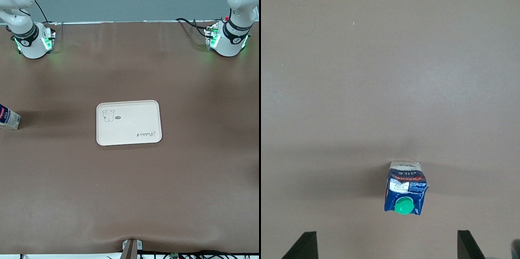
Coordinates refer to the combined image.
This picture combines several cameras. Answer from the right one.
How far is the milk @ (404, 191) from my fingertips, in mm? About 259 millimeters
